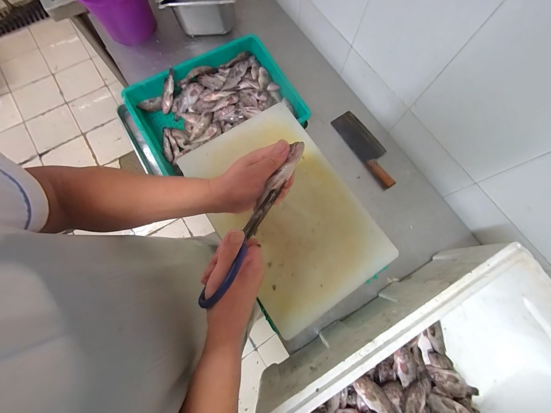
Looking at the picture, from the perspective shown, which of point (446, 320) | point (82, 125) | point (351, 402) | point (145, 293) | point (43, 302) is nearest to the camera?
point (43, 302)

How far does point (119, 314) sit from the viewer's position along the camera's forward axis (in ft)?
0.838

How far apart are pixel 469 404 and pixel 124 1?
1.576m

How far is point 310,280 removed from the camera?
0.620 m

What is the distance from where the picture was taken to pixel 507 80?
551mm

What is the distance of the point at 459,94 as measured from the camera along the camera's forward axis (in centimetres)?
63.9

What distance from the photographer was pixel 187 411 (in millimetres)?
286

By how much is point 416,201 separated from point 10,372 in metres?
0.951

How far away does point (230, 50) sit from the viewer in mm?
840

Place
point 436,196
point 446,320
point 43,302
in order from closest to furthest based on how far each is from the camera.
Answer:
point 43,302
point 446,320
point 436,196

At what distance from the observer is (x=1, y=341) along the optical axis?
0.167 metres

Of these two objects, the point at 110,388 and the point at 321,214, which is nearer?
the point at 110,388

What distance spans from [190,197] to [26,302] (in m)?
0.202

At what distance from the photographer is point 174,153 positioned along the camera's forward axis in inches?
30.51

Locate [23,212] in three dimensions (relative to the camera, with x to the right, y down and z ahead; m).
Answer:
(-0.296, 0.007, 0.277)

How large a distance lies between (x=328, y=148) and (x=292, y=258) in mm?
448

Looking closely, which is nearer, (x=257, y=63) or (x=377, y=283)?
(x=377, y=283)

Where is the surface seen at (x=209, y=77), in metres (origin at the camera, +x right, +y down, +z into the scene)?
(-0.233, -0.459, 0.834)

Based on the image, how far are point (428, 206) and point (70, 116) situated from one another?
2.367 metres

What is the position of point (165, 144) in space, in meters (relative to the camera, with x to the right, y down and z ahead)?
(-0.370, -0.208, 0.791)

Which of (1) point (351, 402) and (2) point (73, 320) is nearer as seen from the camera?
(2) point (73, 320)

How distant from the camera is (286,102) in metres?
0.828

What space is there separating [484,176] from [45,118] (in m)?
2.562
